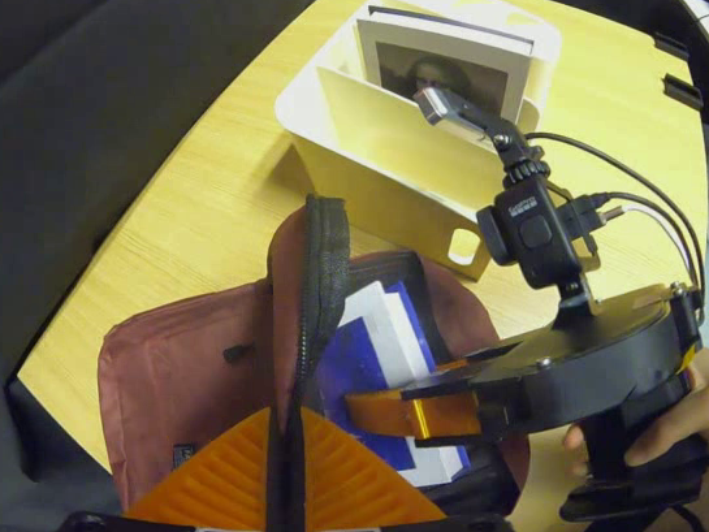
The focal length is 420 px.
A string stretched from the yellow wooden worktop at <210, 204> to the cream bookshelf at <390, 152> would measure 0.262 m.
From the lens, the surface at <427, 267> is about 0.405 m away.
The range offset of the yellow wooden worktop at <210, 204> beyond the cream bookshelf at <390, 152> is 0.075 m.
